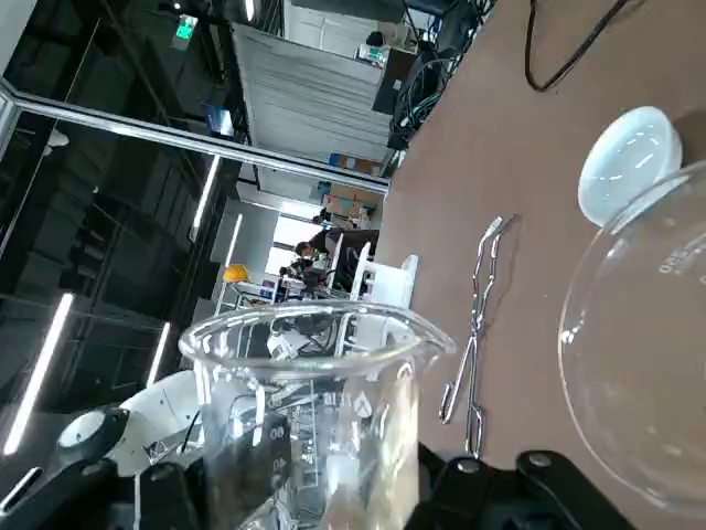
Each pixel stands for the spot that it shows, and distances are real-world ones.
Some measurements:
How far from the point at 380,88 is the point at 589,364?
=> 1.123 meters.
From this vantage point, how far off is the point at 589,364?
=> 0.259 meters.
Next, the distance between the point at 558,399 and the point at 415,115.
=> 0.859 meters.
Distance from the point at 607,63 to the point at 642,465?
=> 0.279 meters.
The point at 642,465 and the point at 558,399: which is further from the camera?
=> The point at 558,399.
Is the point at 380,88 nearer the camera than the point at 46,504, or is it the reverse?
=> The point at 46,504.
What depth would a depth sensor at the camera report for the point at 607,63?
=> 0.319 meters.
